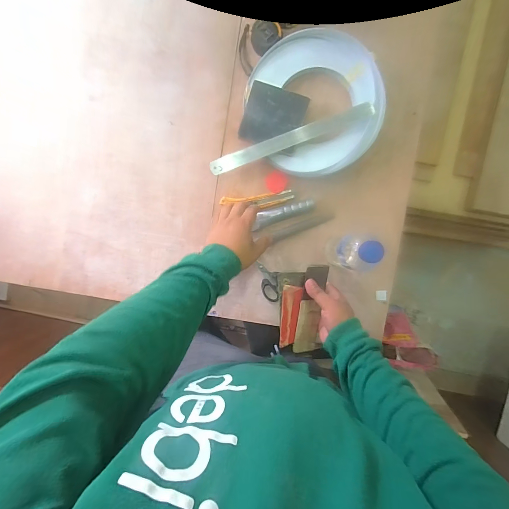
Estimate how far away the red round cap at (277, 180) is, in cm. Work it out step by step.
Edges: (264, 181), (288, 181)
Real size ≈ 4.7 cm
Size in pixels = 288 - 264 = 24 px
Focal length ≈ 290 px
Depth = focal length × real size / size in pixels = 290 × 4.7 / 24 = 56.8 cm
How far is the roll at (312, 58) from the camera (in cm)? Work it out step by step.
Edges: (314, 27), (314, 176)
Real size ≈ 29.0 cm
Size in pixels = 176 - 27 = 149 px
Depth = focal length × real size / size in pixels = 290 × 29.0 / 149 = 56.4 cm
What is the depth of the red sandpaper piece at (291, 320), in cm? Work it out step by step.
Edges: (293, 285), (283, 348)
Real size ≈ 11.0 cm
Size in pixels = √((293 - 283)² + (348 - 285)²) = 64 px
Depth = focal length × real size / size in pixels = 290 × 11.0 / 64 = 49.8 cm
